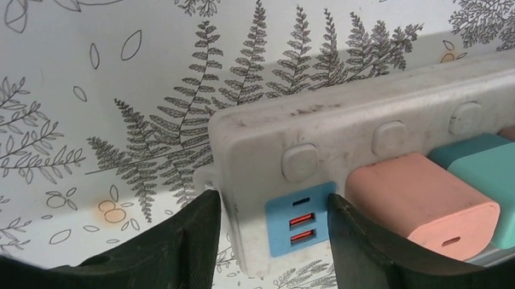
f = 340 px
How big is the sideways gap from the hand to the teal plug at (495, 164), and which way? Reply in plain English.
Seen from the wrist camera, the teal plug at (495, 164) is offset from the fingertips by 92 mm right.

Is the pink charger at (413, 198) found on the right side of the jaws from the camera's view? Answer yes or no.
yes

